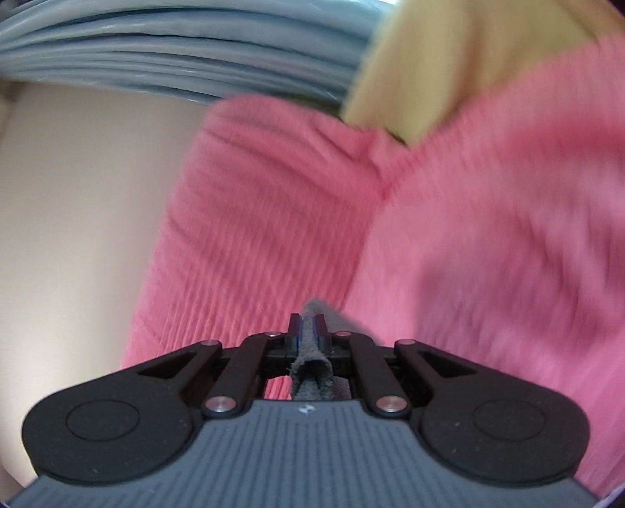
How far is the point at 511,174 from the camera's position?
0.174 m

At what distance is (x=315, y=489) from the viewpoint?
33 mm

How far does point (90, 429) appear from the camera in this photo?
3.7 cm

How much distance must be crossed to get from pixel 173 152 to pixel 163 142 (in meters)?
0.045

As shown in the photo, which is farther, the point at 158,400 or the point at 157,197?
the point at 157,197

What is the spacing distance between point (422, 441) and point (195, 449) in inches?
1.63

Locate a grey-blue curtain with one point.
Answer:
[175, 47]

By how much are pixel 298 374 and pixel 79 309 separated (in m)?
0.993

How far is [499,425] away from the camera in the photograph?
0.041 metres

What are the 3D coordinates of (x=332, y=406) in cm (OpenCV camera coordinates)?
(0.6, 3.4, 5.4)

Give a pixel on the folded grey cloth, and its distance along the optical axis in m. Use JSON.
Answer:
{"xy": [312, 351], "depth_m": 0.092}

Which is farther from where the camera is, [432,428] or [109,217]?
[109,217]

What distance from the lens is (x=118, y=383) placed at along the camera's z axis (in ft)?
0.178

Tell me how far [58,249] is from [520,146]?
111.9cm

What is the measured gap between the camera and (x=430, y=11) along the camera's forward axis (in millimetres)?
219

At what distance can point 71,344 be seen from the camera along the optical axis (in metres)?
0.750

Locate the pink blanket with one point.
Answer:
[468, 254]

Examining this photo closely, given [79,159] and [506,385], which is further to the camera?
[79,159]

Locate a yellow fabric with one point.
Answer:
[429,71]

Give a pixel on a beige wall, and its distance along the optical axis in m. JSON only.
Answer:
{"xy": [77, 215], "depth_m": 0.698}

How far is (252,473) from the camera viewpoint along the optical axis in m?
0.036

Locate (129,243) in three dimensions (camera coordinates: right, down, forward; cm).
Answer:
(-48.8, -0.8, 71.0)
